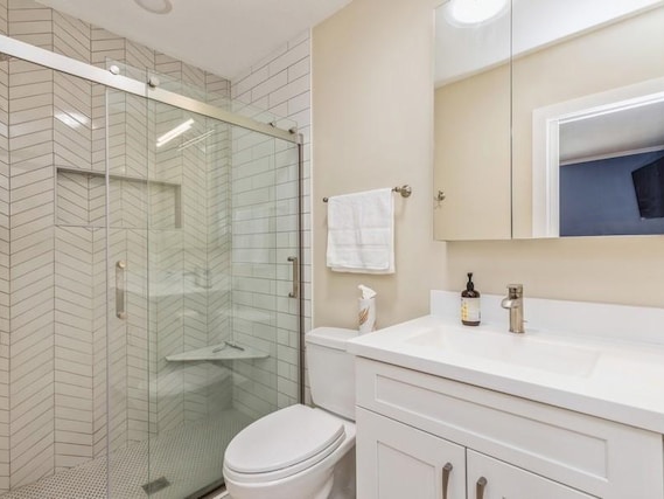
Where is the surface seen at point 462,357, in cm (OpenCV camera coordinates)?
(34, 28, 90)

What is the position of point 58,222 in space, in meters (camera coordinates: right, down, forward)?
(-1.44, -0.14, 1.87)

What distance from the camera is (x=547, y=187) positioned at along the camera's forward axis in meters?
1.14

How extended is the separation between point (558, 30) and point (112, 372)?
2200 mm

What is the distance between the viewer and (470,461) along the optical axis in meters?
0.83

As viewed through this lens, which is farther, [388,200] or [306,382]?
[306,382]

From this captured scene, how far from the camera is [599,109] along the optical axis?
104 cm

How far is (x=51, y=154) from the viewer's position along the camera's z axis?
6.05ft

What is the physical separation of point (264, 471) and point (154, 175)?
127cm

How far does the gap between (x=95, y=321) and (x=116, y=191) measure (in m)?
0.85

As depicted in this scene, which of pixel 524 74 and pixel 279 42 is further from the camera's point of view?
pixel 279 42

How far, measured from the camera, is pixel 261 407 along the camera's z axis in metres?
1.95

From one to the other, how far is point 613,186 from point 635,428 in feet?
2.37

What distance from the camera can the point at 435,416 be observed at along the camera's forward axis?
2.92ft

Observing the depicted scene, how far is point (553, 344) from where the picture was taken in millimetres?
1031

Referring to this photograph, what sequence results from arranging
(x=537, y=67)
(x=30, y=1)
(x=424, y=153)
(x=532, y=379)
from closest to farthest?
1. (x=532, y=379)
2. (x=537, y=67)
3. (x=424, y=153)
4. (x=30, y=1)

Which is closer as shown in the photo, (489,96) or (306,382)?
(489,96)

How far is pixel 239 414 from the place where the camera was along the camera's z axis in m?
1.85

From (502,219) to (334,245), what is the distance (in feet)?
2.67

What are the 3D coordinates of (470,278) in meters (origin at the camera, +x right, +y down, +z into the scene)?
(0.54, 0.11, 1.32)

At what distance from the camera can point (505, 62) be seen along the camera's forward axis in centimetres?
123

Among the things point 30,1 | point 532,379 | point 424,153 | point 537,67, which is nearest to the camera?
point 532,379

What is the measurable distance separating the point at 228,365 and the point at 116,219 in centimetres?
89
